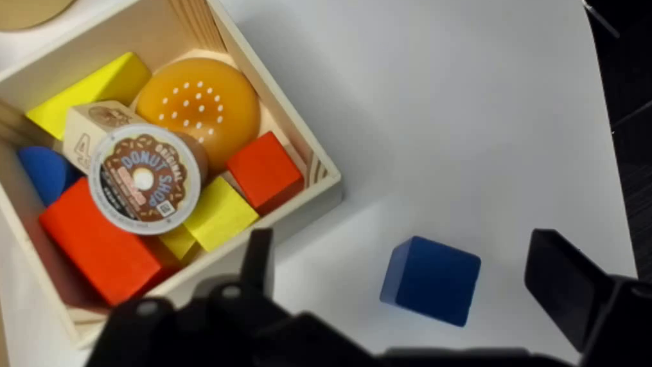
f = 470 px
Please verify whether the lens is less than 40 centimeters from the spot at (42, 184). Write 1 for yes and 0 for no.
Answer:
1
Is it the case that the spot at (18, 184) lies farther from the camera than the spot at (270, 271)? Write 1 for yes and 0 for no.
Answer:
1
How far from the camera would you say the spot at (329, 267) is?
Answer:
25 centimeters.
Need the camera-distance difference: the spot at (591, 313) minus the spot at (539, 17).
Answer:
-16 centimeters.
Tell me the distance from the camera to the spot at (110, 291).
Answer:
21 centimeters.
